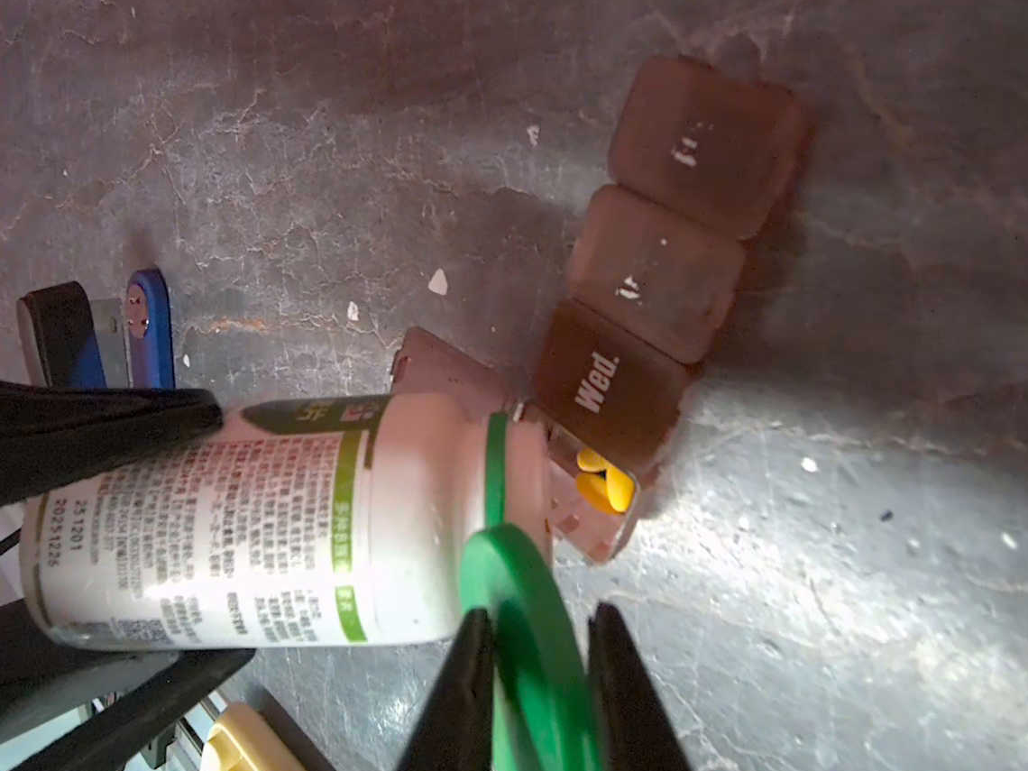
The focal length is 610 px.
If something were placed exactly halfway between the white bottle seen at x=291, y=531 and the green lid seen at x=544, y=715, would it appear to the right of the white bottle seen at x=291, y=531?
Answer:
yes
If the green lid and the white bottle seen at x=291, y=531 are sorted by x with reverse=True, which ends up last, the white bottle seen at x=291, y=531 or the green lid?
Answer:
the white bottle
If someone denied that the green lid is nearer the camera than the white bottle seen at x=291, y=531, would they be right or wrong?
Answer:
wrong
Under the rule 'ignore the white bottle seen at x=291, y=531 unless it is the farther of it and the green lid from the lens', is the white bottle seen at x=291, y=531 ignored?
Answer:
no
